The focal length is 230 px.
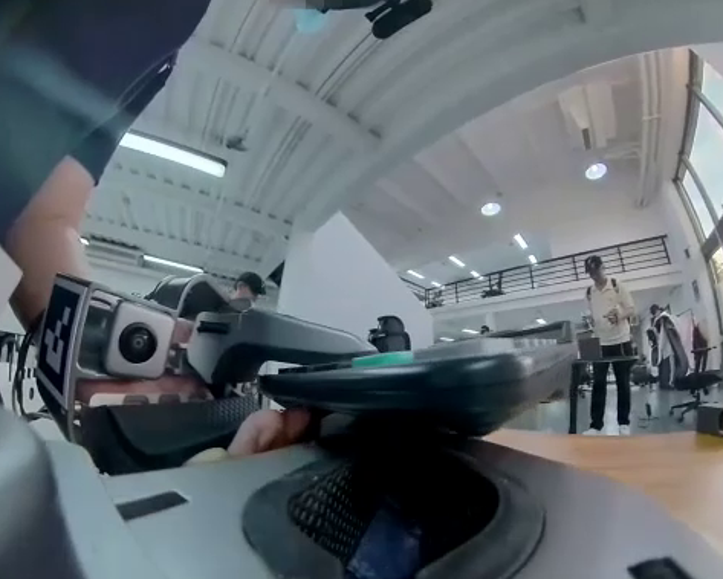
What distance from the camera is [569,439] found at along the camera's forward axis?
1.403ft

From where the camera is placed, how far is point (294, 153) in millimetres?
2121

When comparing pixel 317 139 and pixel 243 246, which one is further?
pixel 243 246

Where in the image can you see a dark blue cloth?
(382, 553)

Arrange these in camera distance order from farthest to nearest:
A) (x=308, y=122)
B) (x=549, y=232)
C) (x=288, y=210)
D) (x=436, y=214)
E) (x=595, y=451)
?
(x=436, y=214) → (x=549, y=232) → (x=288, y=210) → (x=308, y=122) → (x=595, y=451)

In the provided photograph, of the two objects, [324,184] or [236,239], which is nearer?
[324,184]

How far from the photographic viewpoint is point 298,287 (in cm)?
297.2

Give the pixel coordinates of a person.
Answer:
(610,338)

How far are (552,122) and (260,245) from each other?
6.087 meters

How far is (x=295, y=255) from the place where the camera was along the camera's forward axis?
308.2cm

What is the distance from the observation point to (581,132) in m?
2.657

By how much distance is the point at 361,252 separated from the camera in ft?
13.508

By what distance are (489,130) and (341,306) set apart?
4.673m

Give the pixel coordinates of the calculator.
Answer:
[431, 378]

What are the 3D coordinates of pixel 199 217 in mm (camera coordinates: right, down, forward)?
(-2447, -1109, 3177)

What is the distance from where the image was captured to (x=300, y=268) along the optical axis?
3.038 meters

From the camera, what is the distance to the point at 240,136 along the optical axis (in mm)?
1610

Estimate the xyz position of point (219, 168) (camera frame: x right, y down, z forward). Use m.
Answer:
(-1.305, -1.102, 1.888)

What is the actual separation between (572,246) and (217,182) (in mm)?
7287

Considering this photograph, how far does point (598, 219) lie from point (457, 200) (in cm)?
386.0
